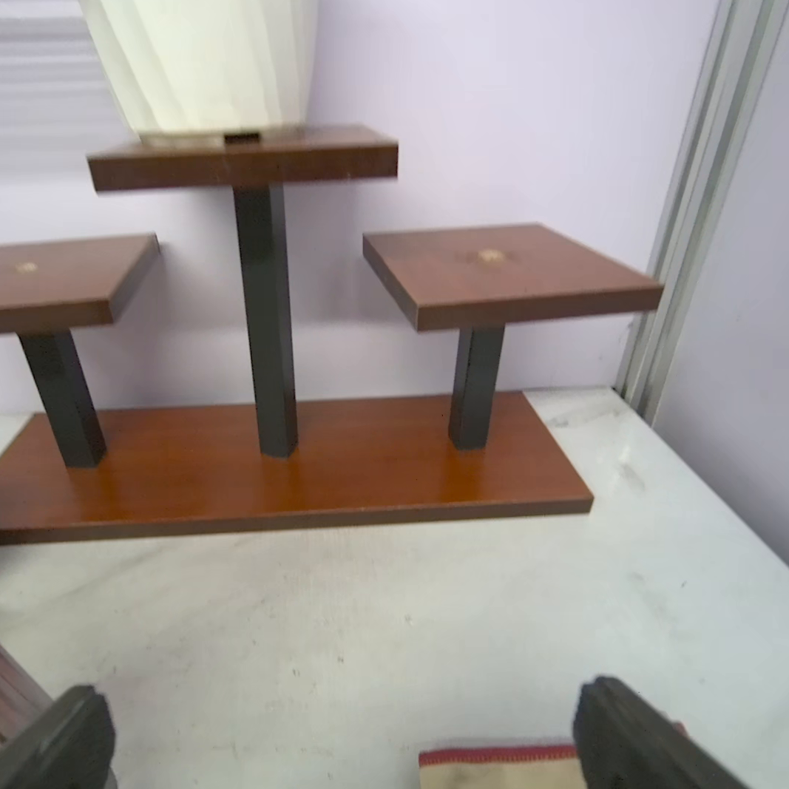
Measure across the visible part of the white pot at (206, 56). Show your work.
Real span ~ 10.9 cm
Edge pixels: (103, 64), (311, 64)
Span in the image = 311 - 103 = 208 px
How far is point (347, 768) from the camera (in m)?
0.238
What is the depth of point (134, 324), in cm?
45.4
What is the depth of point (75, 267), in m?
0.333
